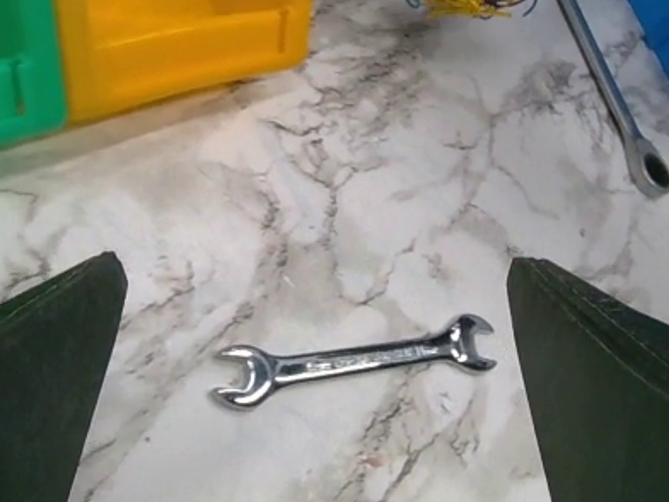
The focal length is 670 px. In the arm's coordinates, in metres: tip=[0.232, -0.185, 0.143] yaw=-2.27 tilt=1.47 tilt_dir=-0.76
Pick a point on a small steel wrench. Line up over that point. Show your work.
Small steel wrench: at (352, 366)
Spot straight below the gripper: (156, 411)
Error right in the picture: about 0.081 m
Error up in the picture: about 0.030 m
Picture right, in the arm's axes = (cos(yaw), sin(yaw)) = (cos(-2.27), sin(-2.27)) = (-0.644, -0.765)
Picture up, in the arm's axes = (-sin(yaw), cos(yaw)) = (0.765, -0.644)
Move = error right * picture right + error up * picture up = 0.081 * (-0.644, -0.765) + 0.030 * (0.765, -0.644) = (-0.029, -0.081) m
Goal = tip + move = (0.232, -0.185) + (-0.029, -0.081) = (0.203, -0.266) m
Distance to move = sqrt((-0.029)^2 + (-0.081)^2) = 0.086 m
Lined up before the move (within 0.02 m)? 0.086 >= 0.02, so no
